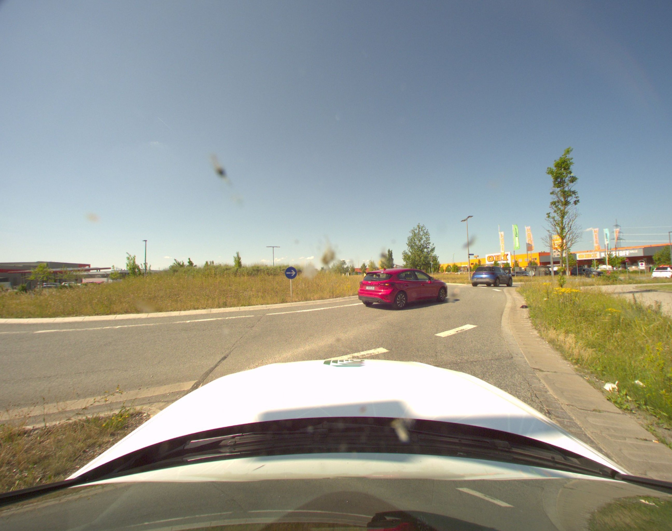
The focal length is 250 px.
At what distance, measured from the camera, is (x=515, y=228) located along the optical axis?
44.6 metres

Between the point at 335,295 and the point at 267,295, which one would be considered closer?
the point at 267,295

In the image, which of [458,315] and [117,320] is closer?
[458,315]

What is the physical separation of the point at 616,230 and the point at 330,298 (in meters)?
72.2

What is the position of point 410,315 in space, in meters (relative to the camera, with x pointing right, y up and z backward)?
(2.13, -1.56, -7.74)

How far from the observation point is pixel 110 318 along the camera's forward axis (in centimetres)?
858

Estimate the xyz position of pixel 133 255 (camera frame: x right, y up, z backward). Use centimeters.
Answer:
(-3797, 159, -4602)

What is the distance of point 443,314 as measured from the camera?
7650 mm

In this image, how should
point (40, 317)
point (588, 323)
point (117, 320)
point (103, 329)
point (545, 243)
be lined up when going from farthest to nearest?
point (545, 243), point (40, 317), point (117, 320), point (103, 329), point (588, 323)

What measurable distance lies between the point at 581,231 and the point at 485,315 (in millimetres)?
7846

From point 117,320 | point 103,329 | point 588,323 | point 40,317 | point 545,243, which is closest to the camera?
point 588,323

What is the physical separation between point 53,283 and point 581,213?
61442 mm

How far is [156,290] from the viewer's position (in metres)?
12.9

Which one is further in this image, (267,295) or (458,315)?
(267,295)

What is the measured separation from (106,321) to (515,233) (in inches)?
2114

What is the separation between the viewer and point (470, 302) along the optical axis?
33.3ft

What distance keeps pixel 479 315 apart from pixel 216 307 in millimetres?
9220

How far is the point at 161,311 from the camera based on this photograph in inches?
365

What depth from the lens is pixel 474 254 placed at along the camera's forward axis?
2692 centimetres

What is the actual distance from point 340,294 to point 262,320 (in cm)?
587

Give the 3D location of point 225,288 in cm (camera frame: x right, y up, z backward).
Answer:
(-610, -127, -1329)

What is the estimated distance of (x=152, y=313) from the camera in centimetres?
883

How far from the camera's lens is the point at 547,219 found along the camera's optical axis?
1125 cm
